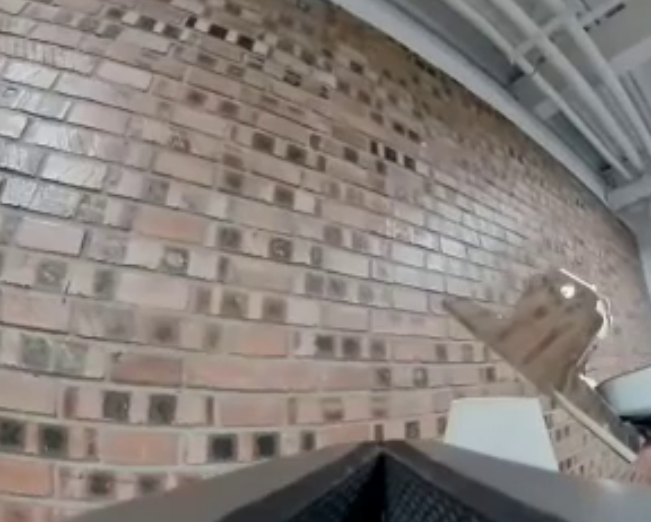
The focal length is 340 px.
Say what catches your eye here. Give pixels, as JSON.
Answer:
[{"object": "clip", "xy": [545, 335]}]

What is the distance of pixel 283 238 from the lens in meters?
0.67

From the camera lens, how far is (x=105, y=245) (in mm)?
504

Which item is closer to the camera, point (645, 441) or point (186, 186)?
point (645, 441)

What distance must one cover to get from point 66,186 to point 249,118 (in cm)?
38.5

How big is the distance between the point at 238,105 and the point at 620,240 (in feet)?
8.38

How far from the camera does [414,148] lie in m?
0.96

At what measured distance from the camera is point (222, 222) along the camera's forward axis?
61.4 centimetres

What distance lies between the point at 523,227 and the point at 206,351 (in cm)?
115.9

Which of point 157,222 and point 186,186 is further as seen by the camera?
point 186,186

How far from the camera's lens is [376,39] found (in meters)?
1.06

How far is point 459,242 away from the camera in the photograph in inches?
36.61

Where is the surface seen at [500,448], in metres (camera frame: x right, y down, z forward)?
(0.246, 0.271, 0.409)

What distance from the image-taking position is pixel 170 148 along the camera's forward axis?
1.981 ft

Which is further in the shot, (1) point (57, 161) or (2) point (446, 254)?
(2) point (446, 254)

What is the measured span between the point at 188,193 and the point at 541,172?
154.1 cm

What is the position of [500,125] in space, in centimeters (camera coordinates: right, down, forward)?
(76.2, -61.0, 133.3)

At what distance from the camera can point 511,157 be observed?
1.29m
